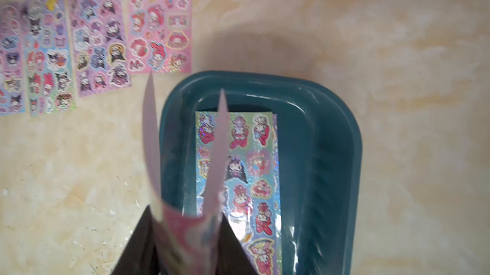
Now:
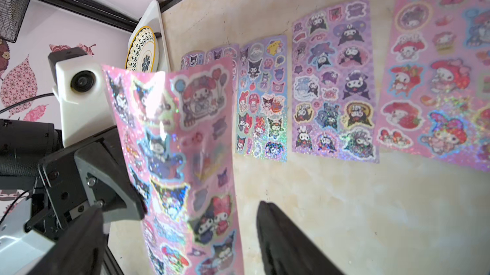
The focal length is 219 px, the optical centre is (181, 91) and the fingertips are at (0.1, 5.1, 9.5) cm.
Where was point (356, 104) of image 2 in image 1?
[114, 46]
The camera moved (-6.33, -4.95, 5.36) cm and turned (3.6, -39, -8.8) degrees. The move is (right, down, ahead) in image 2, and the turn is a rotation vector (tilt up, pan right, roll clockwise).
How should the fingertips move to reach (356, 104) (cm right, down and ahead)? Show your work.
In image 1: (114, 46)
Lens distortion: small
Without the rotation = (114, 46) rotated by (-3.6, 39, 8.8) degrees = (276, 61)
Disparity in x = 276 − 356 = -80 px
Pixels from centre = 276 − 181 = 95 px
Depth = (focal length × move right − pixels from centre × move ahead) ÷ disparity = (219 × (-6.33) − 95 × 5.36) ÷ (-80) = (-1386.27 − 509.2) ÷ (-80) = -1895.47 ÷ (-80) = 23.7 cm
Right of the camera = (x − centre x) × depth ÷ focal length = (356 − 181) × 23.7 ÷ 219 = 18.9 cm
Down from the camera = (y − centre y) × depth ÷ focal length = (104 − 91) × 23.7 ÷ 219 = 1.4 cm
Offset = (right, down, depth) − fingertips = (18.9, 1.4, 23.7) − (0.1, 5.1, 9.5) = (18.8, -3.7, 14.2) cm
Between the fingers? no
